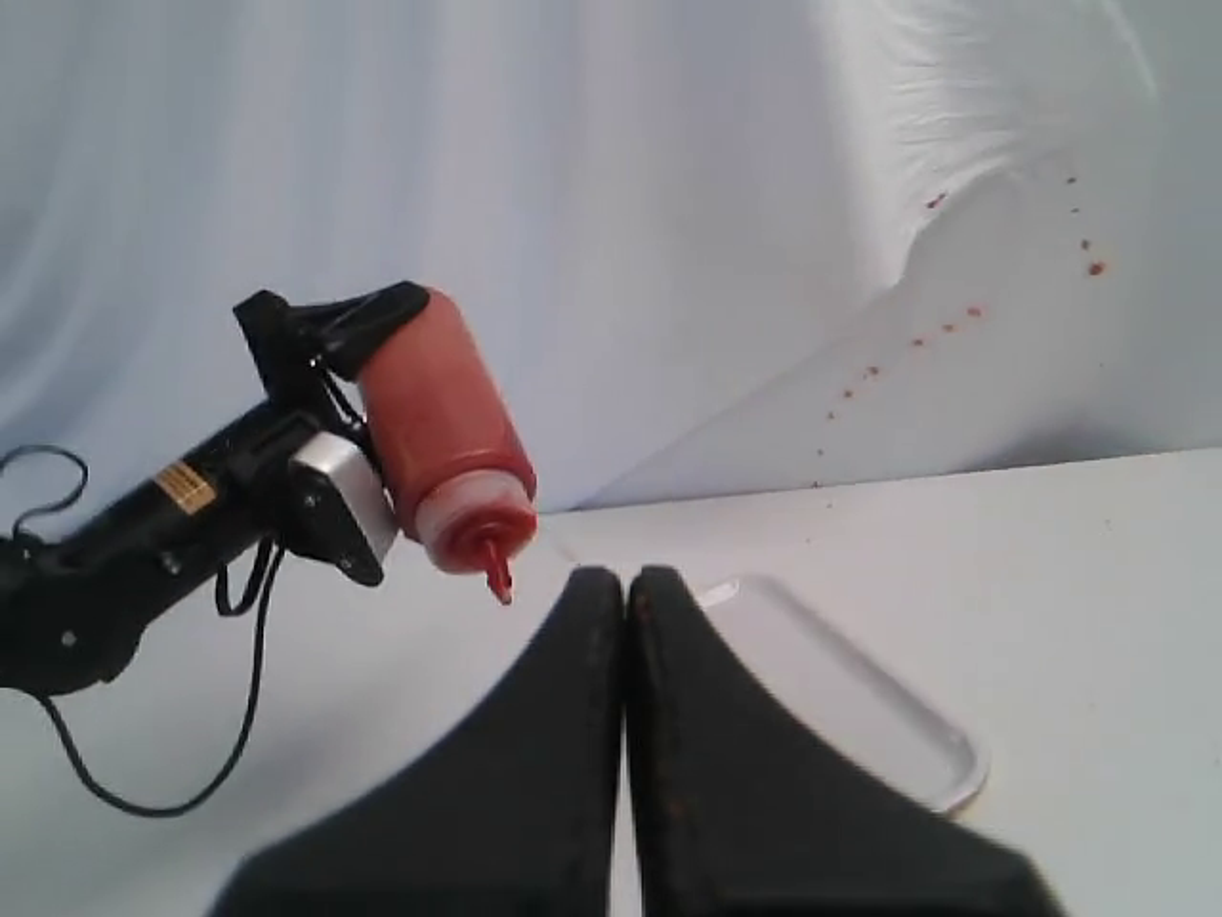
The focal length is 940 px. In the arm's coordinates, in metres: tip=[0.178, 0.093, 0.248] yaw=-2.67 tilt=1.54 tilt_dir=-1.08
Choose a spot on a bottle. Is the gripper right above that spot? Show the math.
Bottle: at (440, 432)
Where the gripper would land: below the picture
Offset right in the picture ≈ -0.100 m
Offset up in the picture ≈ 0.291 m
Picture right, in the arm's axes = (cos(yaw), sin(yaw)) = (cos(-2.67), sin(-2.67)) = (-0.891, -0.454)
Picture up, in the arm's axes = (-sin(yaw), cos(yaw)) = (0.454, -0.891)
Move = offset right × picture right + offset up × picture up = -0.100 × (-0.891, -0.454) + 0.291 × (0.454, -0.891) = (0.221, -0.214) m
Goal = tip + move = (0.178, 0.093) + (0.221, -0.214) = (0.399, -0.121) m
Length of the move = √(0.221² + (-0.214)²) = 0.308 m
Lined up (within 0.02 m)? 0.308 ≥ 0.02, so no
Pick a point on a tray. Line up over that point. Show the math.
Tray: at (858, 698)
Where the gripper would land: below the picture
Offset right in the picture ≈ 0.047 m
Offset up in the picture ≈ 0.328 m
Picture right, in the arm's axes = (cos(yaw), sin(yaw)) = (cos(-2.67), sin(-2.67)) = (-0.891, -0.454)
Picture up, in the arm's axes = (-sin(yaw), cos(yaw)) = (0.454, -0.891)
Move = offset right × picture right + offset up × picture up = 0.047 × (-0.891, -0.454) + 0.328 × (0.454, -0.891) = (0.107, -0.314) m
Goal = tip + move = (0.178, 0.093) + (0.107, -0.314) = (0.285, -0.221) m
Length of the move = √(0.107² + (-0.314)²) = 0.332 m
Already lined up (within 0.02 m)? 0.332 ≥ 0.02, so no
